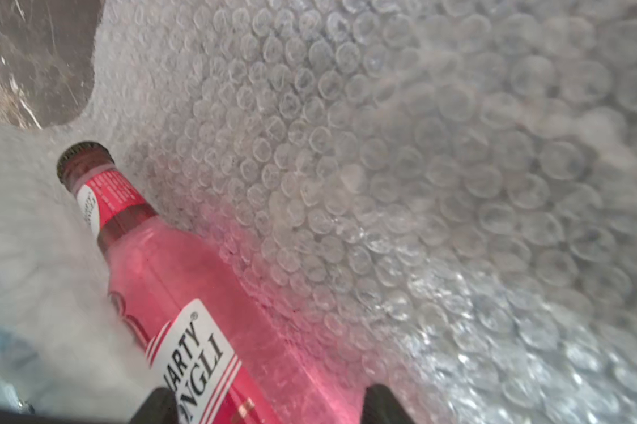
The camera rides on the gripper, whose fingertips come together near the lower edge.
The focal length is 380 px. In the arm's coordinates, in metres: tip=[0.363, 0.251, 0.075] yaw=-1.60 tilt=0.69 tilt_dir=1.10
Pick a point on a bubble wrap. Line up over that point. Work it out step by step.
Bubble wrap: at (433, 89)
Where the gripper would land: (369, 310)
Error right in the image ≈ 0.017 m
Error up in the image ≈ 0.075 m
Image right, in the arm's axes = (cos(yaw), sin(yaw)) = (cos(-1.60), sin(-1.60)) = (-0.029, -1.000)
Image up, in the arm's axes = (-sin(yaw), cos(yaw)) = (1.000, -0.029)
Move = error right × image right + error up × image up = 0.017 × (-0.029, -1.000) + 0.075 × (1.000, -0.029) = (0.075, -0.019) m
New position = tip + move = (0.363, 0.251) + (0.075, -0.019) = (0.438, 0.232) m
Length of the move = √(0.075² + (-0.019)²) = 0.077 m
Lined up already (within 0.02 m)? 0.077 ≥ 0.02, so no
